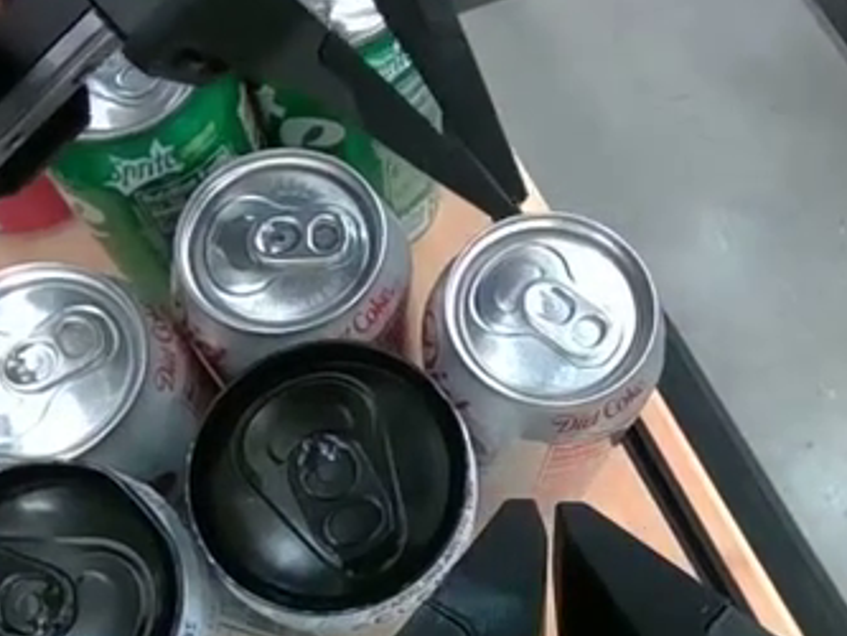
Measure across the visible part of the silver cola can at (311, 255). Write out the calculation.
Physical size ≈ 6.1 cm
Edge pixels: (174, 274), (408, 243)
Apparent size = √((408 - 174)² + (274 - 243)²) = 236 px
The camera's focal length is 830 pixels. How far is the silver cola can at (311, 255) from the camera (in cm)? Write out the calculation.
Distance = focal length × physical size / apparent size = 830 × 6.1 / 236 = 21.5 cm
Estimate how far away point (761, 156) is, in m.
1.585
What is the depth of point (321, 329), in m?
0.208
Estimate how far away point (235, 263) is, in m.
0.212
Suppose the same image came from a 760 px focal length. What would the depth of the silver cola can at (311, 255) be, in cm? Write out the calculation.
Distance = focal length × physical size / apparent size = 760 × 6.1 / 236 = 19.6 cm
